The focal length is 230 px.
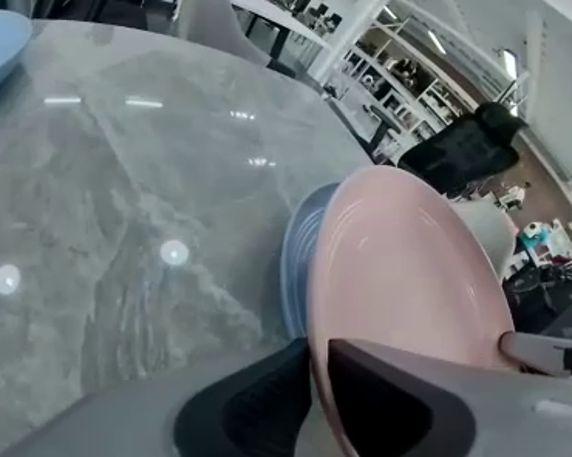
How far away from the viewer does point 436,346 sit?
0.438 ft

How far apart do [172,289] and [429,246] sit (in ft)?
0.588

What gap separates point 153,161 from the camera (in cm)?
17.7

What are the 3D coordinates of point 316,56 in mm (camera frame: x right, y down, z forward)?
(377, -2550, 2945)

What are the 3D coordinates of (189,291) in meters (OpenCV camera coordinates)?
(-0.061, 0.039, 0.142)

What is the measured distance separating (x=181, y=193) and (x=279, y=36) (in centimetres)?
124.8

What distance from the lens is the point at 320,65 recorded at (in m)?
2.843

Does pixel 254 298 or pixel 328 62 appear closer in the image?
pixel 254 298

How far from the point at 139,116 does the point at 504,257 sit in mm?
1140

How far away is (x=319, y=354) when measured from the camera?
0.270 feet

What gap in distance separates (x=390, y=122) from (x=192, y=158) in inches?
51.07

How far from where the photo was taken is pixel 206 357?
0.125m

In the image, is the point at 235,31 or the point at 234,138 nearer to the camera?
the point at 234,138

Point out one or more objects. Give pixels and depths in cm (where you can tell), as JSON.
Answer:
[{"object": "pink plate", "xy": [405, 284], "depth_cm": 14.1}, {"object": "blue plate", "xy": [292, 263]}]

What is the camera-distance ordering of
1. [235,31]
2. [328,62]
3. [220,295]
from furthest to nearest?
1. [328,62]
2. [235,31]
3. [220,295]

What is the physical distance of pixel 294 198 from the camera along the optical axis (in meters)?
0.235

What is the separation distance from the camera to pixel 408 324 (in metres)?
0.133

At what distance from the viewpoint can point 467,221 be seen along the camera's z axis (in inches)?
31.23
